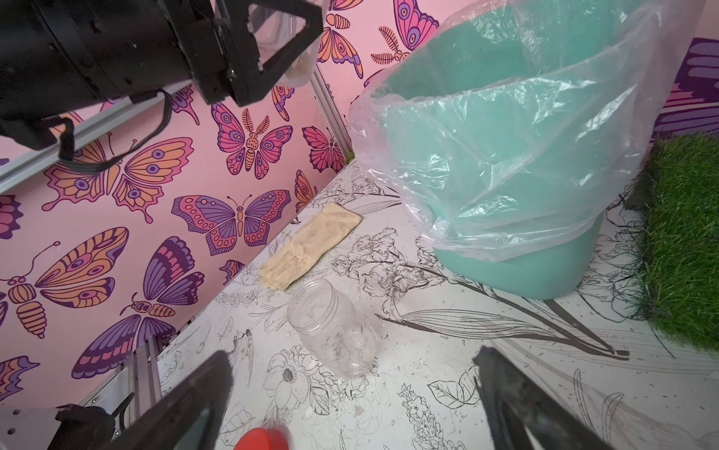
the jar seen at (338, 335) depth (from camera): 11 in
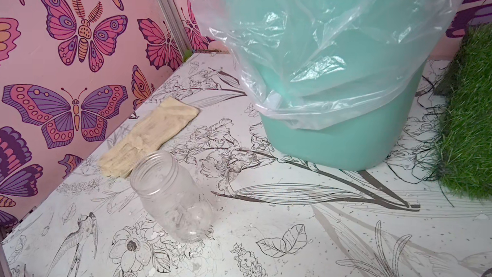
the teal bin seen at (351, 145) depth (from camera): 12 in
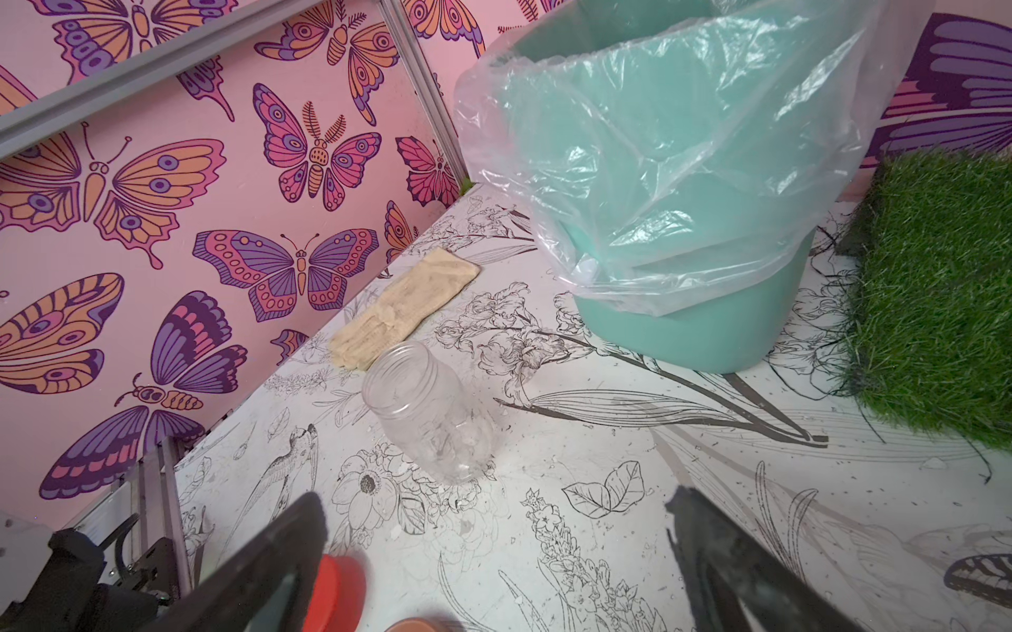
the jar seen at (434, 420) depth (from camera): 11 in
